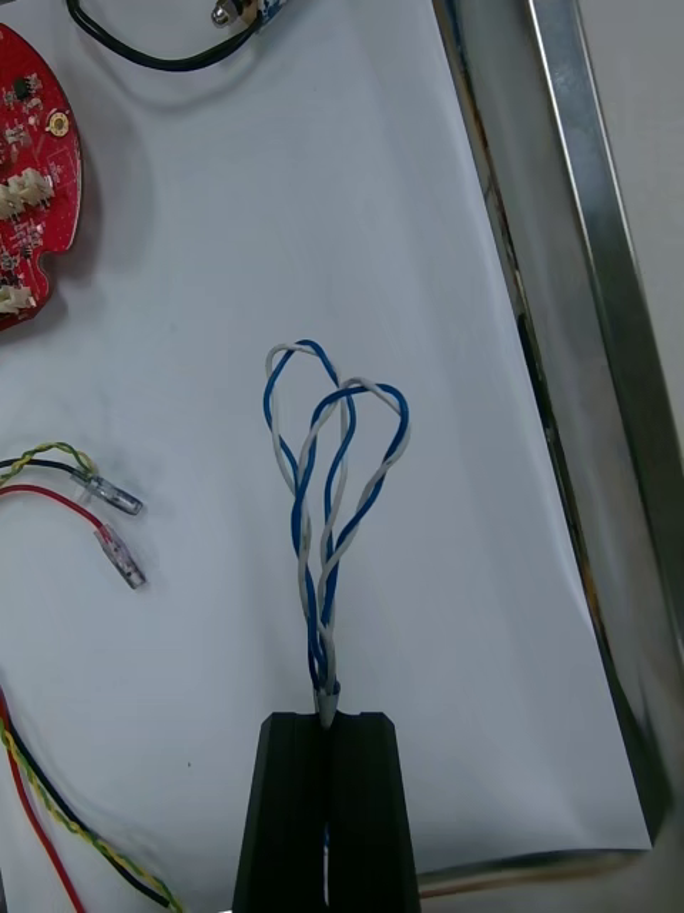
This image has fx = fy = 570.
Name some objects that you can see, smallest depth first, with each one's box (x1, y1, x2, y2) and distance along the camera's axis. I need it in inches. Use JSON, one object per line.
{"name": "red circuit board", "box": [0, 24, 81, 331], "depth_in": 6.1}
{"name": "black cable", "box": [66, 0, 262, 73], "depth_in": 6.3}
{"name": "white paper sheet", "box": [0, 0, 647, 912], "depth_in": 6.5}
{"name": "clear wire connector", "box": [73, 472, 144, 515], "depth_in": 6.8}
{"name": "black cable", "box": [0, 458, 80, 475], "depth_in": 6.9}
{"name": "clear wire connector", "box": [95, 525, 147, 589], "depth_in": 6.9}
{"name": "red black yellow wire", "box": [0, 444, 182, 913], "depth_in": 7.3}
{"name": "black cable", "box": [7, 710, 170, 909], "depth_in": 7.4}

